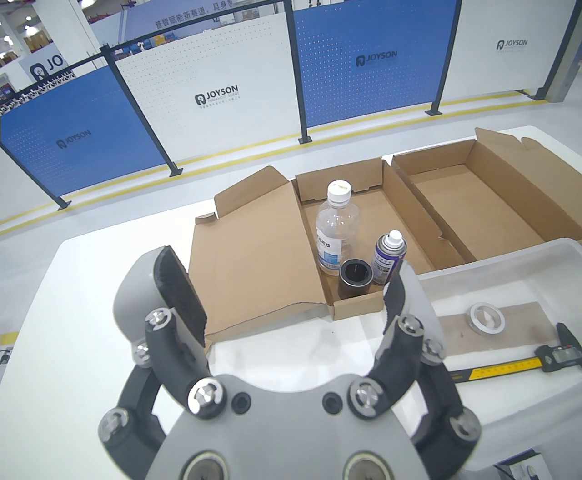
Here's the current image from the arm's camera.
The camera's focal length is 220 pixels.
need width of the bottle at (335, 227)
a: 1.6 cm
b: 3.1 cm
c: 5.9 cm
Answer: c
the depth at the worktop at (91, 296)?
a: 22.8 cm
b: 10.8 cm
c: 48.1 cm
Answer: c
